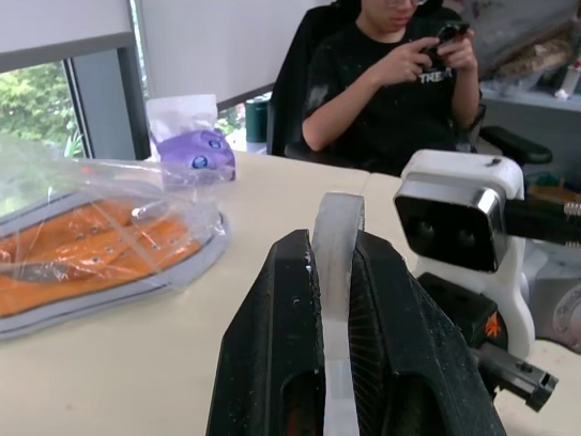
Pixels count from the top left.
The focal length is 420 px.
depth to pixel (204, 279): 47.3 centimetres
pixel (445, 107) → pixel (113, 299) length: 94.5 centimetres
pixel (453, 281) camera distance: 19.9 centimetres
